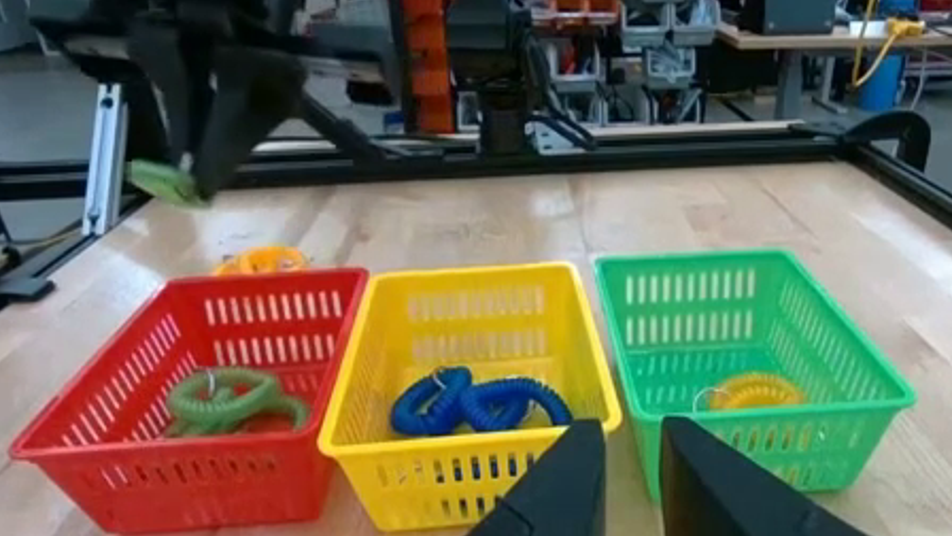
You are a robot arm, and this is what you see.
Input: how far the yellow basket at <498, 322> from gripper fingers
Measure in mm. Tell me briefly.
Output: 276 millimetres from the fingertips.
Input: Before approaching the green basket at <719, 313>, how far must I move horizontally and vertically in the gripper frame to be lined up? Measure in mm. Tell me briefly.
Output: Go 77 millimetres right and 73 millimetres down.
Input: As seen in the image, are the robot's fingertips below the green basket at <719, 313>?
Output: Yes.
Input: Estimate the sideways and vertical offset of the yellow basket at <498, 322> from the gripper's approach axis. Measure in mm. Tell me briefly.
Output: Go 47 millimetres left and 74 millimetres down.
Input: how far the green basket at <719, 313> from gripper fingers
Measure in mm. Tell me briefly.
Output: 293 millimetres from the fingertips.
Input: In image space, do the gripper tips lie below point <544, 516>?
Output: No.
